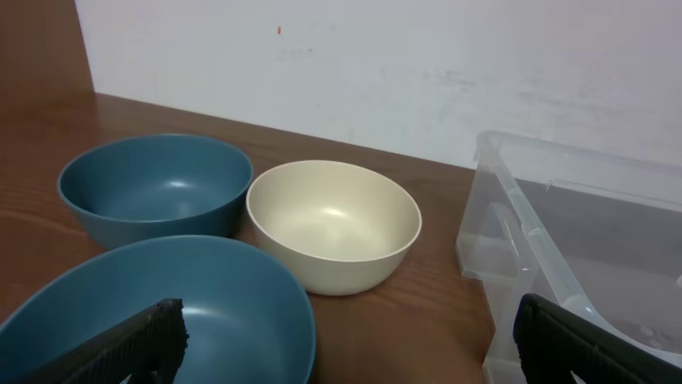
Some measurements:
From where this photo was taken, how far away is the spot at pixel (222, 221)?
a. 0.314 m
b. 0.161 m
a
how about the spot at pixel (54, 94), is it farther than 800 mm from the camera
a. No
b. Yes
a
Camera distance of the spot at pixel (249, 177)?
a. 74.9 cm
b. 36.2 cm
b
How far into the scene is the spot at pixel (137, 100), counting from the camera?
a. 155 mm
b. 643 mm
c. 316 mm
b
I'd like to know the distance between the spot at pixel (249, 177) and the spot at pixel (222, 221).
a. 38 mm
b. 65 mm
b
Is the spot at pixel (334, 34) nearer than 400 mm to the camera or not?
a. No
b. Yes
a
